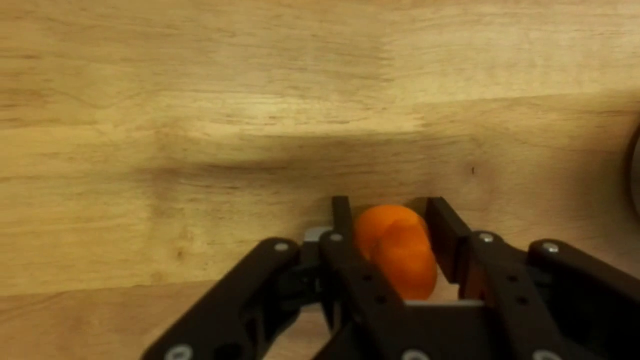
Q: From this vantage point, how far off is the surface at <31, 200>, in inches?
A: 6 inches
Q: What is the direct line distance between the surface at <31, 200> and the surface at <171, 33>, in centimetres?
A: 10 centimetres
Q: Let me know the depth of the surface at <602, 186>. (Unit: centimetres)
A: 17 centimetres
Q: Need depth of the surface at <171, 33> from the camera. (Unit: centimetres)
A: 16 centimetres
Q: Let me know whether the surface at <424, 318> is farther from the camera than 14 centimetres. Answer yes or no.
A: No
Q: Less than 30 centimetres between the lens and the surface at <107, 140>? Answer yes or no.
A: Yes
